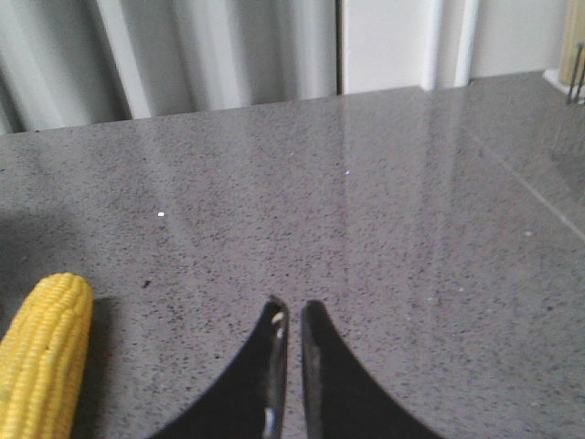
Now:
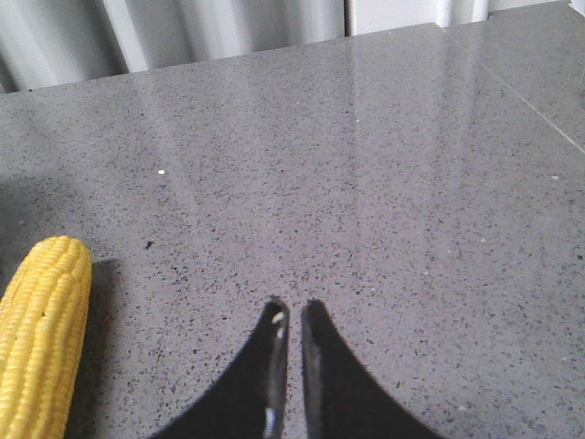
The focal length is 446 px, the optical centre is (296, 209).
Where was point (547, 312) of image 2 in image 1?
[518, 359]
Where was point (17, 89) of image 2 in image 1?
[24, 129]
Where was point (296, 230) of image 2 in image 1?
[287, 274]
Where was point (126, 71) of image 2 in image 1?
[130, 118]
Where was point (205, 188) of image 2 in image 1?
[202, 231]
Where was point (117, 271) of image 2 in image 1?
[115, 308]
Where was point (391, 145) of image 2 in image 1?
[378, 197]
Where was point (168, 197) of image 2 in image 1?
[167, 238]
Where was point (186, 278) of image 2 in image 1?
[181, 317]
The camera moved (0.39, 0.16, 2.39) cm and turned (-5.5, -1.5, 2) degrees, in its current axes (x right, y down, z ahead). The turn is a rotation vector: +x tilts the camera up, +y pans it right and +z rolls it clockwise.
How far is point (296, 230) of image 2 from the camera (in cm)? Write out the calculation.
Same point in image 1: (287, 274)
Lens distortion: small
With the camera's turn undone = (287, 274) rotated by (5.5, 1.5, -2) degrees = (300, 231)
Parallax in x = 300 - 296 = 4 px, too small to triangulate
Depth by eye: about 33.1 cm
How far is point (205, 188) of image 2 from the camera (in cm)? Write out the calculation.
Same point in image 1: (202, 231)
Lens distortion: small
With the camera's turn undone = (202, 231) rotated by (5.5, 1.5, -2) degrees = (214, 191)
Parallax in x = 214 - 205 = 9 px, too small to triangulate
Depth by eye: about 38.4 cm
